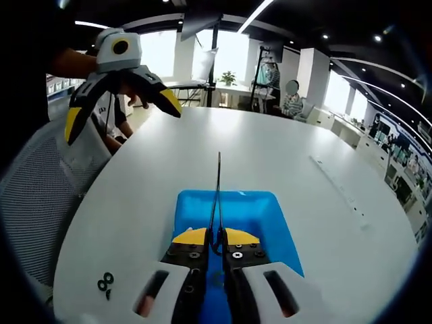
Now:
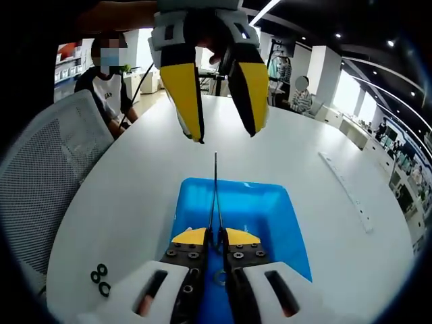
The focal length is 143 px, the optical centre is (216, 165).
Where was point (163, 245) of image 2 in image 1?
[163, 248]
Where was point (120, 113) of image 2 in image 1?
[114, 127]
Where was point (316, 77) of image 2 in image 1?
[305, 80]
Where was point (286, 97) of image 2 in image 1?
[277, 102]
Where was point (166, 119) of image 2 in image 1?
[161, 131]
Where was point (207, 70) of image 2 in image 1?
[197, 81]
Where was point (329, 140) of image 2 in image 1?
[321, 143]
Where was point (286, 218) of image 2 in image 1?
[277, 221]
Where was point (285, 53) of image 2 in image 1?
[273, 59]
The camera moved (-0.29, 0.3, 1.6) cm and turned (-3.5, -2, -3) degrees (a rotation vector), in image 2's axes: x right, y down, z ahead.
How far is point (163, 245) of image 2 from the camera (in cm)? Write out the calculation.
In image 1: (163, 248)
Lens distortion: too large to triangulate
Estimated depth ≈ 13.6 cm
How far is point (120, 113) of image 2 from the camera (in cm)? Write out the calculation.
In image 1: (114, 127)
Lens distortion: too large to triangulate
Estimated depth ≈ 67.3 cm
